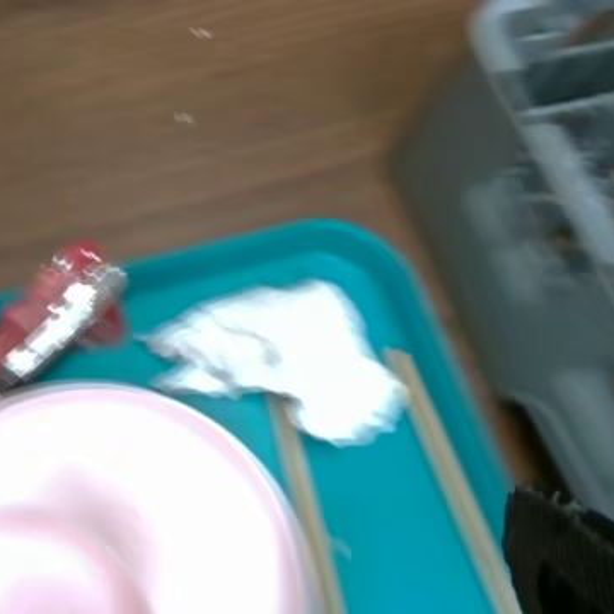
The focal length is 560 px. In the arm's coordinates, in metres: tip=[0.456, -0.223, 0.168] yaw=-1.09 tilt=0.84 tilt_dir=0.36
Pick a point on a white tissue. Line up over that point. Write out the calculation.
White tissue: pixel (270, 340)
Where the gripper would land: (189, 519)
Offset right in the picture: about 0.032 m
Offset up in the picture: about 0.077 m
Picture right, in the arm's axes = (cos(yaw), sin(yaw)) = (cos(-1.09), sin(-1.09)) = (0.462, -0.887)
Picture up, in the arm's axes = (-sin(yaw), cos(yaw)) = (0.887, 0.462)
Move = offset right * picture right + offset up * picture up = 0.032 * (0.462, -0.887) + 0.077 * (0.887, 0.462) = (0.083, 0.007) m
New position = tip + move = (0.456, -0.223) + (0.083, 0.007) = (0.539, -0.216) m
Length of the move = sqrt(0.083^2 + 0.007^2) = 0.083 m
Lined up to begin with (within 0.02 m)? 0.083 >= 0.02, so no
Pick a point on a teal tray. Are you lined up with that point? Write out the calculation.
Teal tray: pixel (406, 572)
Where the gripper would land: (189, 519)
Offset right in the picture: about 0.102 m
Offset up in the picture: about -0.023 m
Picture right, in the arm's axes = (cos(yaw), sin(yaw)) = (cos(-1.09), sin(-1.09)) = (0.462, -0.887)
Picture up, in the arm's axes = (-sin(yaw), cos(yaw)) = (0.887, 0.462)
Move = offset right * picture right + offset up * picture up = 0.102 * (0.462, -0.887) + (-0.023) * (0.887, 0.462) = (0.027, -0.101) m
New position = tip + move = (0.456, -0.223) + (0.027, -0.101) = (0.483, -0.324) m
Length of the move = sqrt(0.027^2 + (-0.101)^2) = 0.105 m
Lined up (within 0.02 m)? 0.105 >= 0.02, so no
